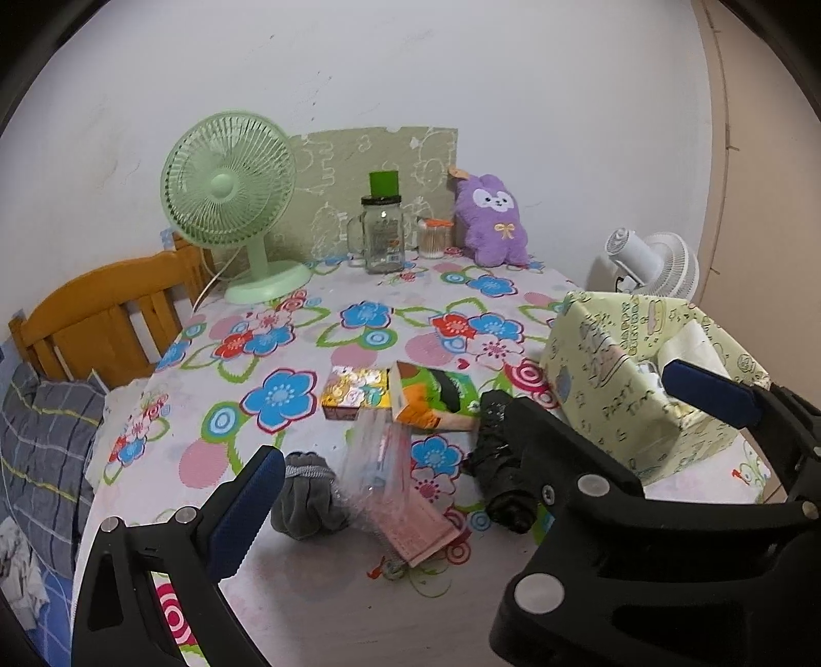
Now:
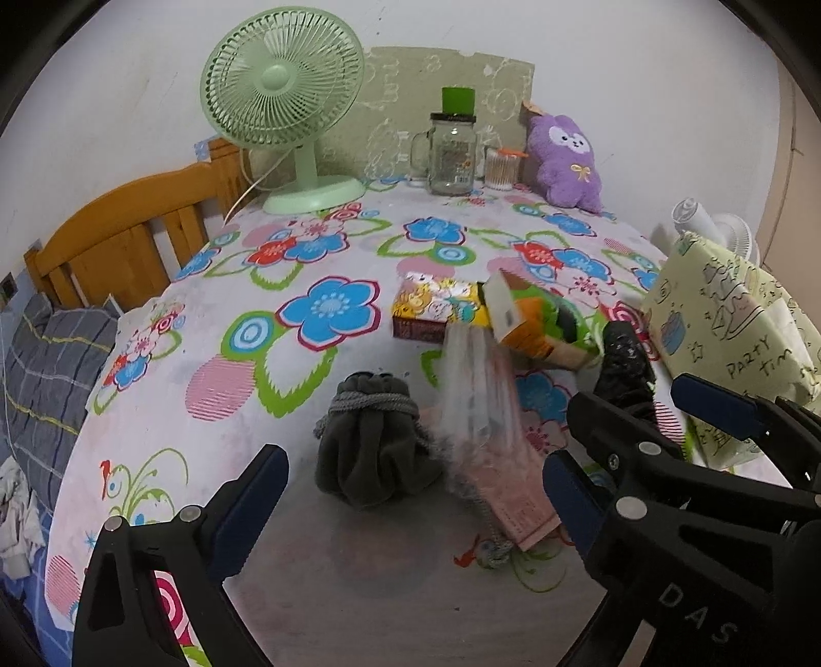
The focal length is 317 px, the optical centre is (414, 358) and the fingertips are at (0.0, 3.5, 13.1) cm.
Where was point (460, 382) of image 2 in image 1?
[358, 454]
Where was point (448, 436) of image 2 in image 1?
[343, 491]
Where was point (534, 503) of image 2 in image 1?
[419, 534]
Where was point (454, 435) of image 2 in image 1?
[348, 491]
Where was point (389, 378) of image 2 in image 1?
[312, 455]
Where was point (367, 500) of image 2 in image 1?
[301, 533]
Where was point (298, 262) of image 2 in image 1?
[255, 356]
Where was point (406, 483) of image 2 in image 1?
[326, 522]
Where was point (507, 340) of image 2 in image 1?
[400, 418]
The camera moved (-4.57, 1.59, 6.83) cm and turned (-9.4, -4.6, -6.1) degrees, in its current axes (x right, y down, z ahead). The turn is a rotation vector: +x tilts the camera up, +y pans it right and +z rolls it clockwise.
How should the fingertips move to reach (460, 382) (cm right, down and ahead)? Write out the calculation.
Same point in image 1: (358, 454)
Lens distortion: small
Corrected for the turn = (358, 454) rotated by (9.4, 4.6, 6.1) degrees = (379, 394)
Disparity in x = 379 - 460 = -81 px
Pixels from centre = 379 - 414 = -35 px
Depth = (focal length * move right - pixels from centre * move ahead) / disparity = (317 * (-4.57) - (-35) * 6.83) / (-81) = (-1448.69 - (-239.05)) / (-81) = -1209.64 / (-81) = 14.9 cm
Right of the camera = (x - centre x) * depth / focal length = (460 - 414) * 14.9 / 317 = 2.2 cm
Down from the camera = (y - centre y) * depth / focal length = (382 - 358) * 14.9 / 317 = 1.1 cm
From the fingertips = (right, down, depth) - fingertips = (2.2, 1.1, 14.9) - (0.0, 3.5, 13.1) = (2.2, -2.4, 1.8) cm
Is that point where the fingertips would close? no
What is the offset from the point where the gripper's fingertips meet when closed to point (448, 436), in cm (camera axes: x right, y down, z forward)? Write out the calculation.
Same point in image 1: (343, 491)
Lens distortion: too large to triangulate
Depth by eye ~ 11.3 cm
Right of the camera = (x - centre x) * depth / focal length = (448 - 414) * 11.3 / 317 = 1.2 cm
Down from the camera = (y - centre y) * depth / focal length = (436 - 358) * 11.3 / 317 = 2.8 cm
From the fingertips = (right, down, depth) - fingertips = (1.2, 2.8, 11.3) - (0.0, 3.5, 13.1) = (1.2, -0.7, -1.8) cm
Is that point where the fingertips would close? maybe
